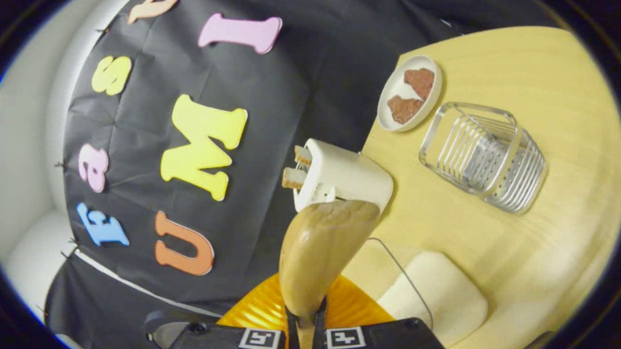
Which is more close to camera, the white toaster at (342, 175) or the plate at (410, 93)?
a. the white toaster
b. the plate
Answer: a
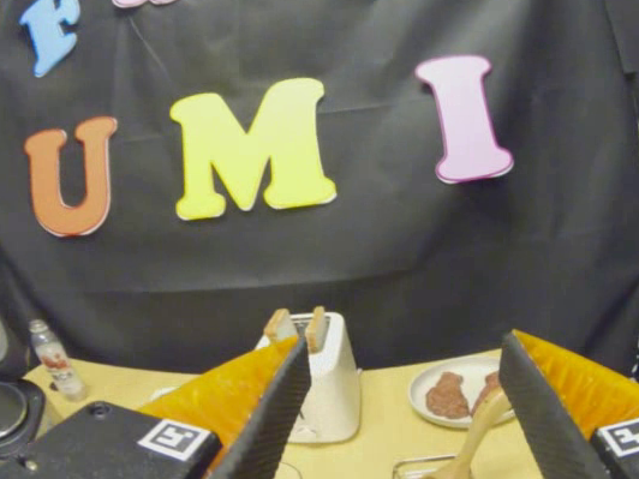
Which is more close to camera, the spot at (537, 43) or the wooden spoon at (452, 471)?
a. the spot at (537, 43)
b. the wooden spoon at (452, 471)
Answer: b
